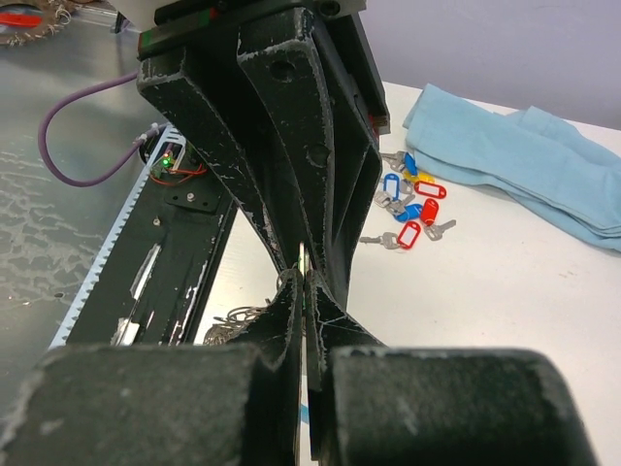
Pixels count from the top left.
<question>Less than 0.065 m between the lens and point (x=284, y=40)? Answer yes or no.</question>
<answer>No.</answer>
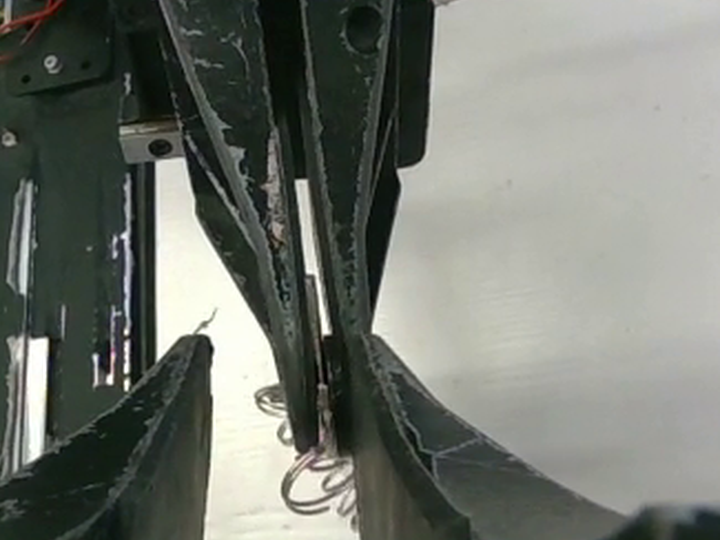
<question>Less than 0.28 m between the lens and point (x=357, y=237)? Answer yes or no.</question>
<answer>Yes.</answer>
